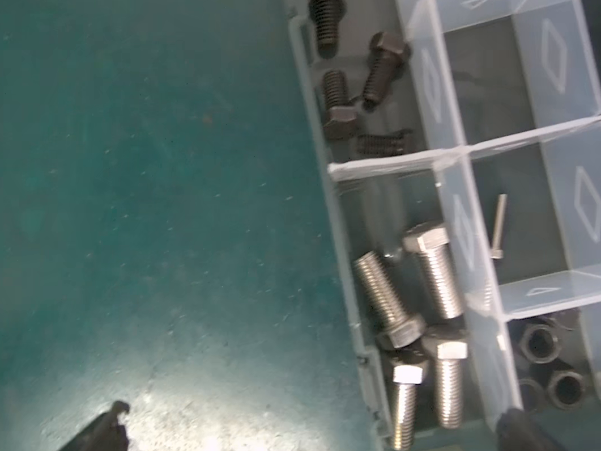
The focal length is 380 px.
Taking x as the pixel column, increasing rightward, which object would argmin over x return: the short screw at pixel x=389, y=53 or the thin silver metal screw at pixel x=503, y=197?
The short screw.
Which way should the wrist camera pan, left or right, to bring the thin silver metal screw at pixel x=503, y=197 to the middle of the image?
Right.
